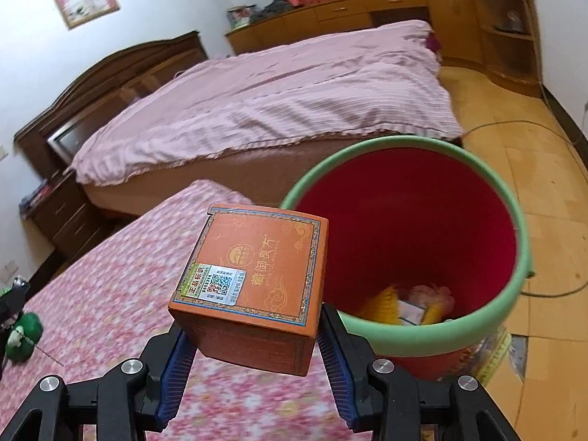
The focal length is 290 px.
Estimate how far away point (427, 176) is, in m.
0.296
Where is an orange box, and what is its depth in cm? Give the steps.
Location: (247, 298)
Endpoints: (184, 272), (321, 298)
Size in the image = √((321 - 184)² + (298 - 272)²) = 139 px
Real size ≈ 4.3 cm
Depth = focal length · real size / size in the image = 290 · 4.3 / 139 = 9.0 cm
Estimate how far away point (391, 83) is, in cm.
59.2
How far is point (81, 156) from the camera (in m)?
1.600
